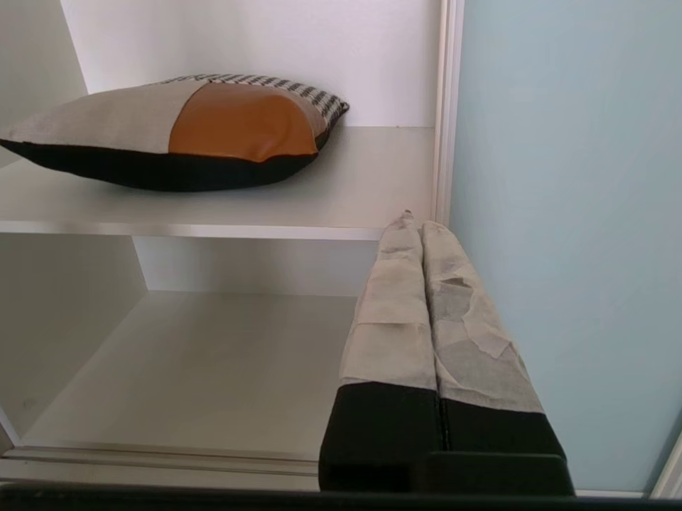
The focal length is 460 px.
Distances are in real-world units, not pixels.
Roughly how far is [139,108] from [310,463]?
1.858ft

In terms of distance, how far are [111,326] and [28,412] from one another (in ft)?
0.80

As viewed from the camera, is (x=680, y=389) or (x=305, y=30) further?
(x=305, y=30)

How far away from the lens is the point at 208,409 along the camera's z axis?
83.4 centimetres

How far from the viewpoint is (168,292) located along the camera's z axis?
45.39 inches

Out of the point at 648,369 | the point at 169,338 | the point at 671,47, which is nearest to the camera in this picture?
the point at 671,47

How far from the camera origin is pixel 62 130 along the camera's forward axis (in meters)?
0.58

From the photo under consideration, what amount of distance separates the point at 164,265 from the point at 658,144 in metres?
1.02

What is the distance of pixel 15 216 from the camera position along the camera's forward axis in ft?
2.03

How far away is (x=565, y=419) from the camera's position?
0.58 metres

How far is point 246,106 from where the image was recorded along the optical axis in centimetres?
58.6

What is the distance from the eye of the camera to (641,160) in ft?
1.33

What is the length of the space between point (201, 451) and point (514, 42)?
73.4 centimetres

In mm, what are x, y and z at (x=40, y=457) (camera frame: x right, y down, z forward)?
(-489, 331, 782)

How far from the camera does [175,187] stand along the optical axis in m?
0.60

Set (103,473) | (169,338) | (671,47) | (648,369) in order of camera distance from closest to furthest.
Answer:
1. (671,47)
2. (648,369)
3. (103,473)
4. (169,338)

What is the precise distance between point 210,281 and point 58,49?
54.7cm

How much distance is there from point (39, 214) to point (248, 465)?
467 millimetres

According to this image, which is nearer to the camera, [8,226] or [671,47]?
[671,47]

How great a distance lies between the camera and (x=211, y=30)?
840 millimetres

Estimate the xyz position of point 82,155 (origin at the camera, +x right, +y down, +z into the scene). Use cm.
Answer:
(-31.2, -12.1, 57.8)

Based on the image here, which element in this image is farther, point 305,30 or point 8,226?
point 305,30

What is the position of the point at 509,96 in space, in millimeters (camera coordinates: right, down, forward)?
(148, -140, 392)
